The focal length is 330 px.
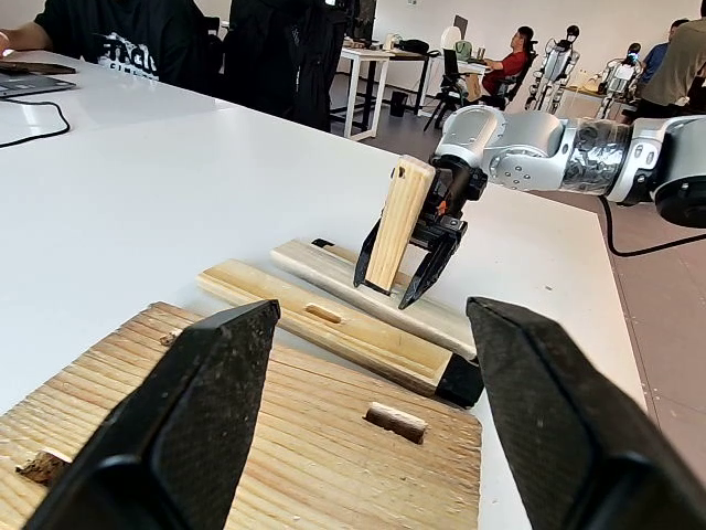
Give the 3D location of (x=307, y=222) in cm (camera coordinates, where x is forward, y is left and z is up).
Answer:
(40.5, 6.6, 7.7)

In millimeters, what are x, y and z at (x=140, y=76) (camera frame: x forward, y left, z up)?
(904, 600, 567)

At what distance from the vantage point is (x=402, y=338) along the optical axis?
25.1cm

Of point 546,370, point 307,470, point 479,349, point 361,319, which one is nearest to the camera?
point 546,370

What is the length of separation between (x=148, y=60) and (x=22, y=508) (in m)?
1.094

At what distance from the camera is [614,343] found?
0.331 meters

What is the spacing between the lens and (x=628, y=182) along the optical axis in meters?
0.288

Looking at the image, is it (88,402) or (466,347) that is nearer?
(88,402)

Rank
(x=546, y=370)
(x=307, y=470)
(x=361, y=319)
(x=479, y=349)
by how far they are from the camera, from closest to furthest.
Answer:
(x=546, y=370) → (x=479, y=349) → (x=307, y=470) → (x=361, y=319)

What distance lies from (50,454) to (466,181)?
33.0 centimetres

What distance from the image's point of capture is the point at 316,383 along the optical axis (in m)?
0.204

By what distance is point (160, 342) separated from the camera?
20.5cm

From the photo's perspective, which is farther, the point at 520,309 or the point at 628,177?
the point at 628,177

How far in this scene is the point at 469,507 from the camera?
16.1 centimetres

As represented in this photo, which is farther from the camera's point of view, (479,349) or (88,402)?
(88,402)

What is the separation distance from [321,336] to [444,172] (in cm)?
16.9

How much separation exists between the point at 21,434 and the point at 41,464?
0.020m

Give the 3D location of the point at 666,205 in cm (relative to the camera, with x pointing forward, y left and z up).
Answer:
(27.2, -25.0, 6.5)

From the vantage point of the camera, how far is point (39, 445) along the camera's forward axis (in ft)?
0.497

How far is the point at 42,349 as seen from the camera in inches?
8.77

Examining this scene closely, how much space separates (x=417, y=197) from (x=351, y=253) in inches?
4.35

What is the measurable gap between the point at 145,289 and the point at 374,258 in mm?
196

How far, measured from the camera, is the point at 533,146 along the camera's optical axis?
300mm
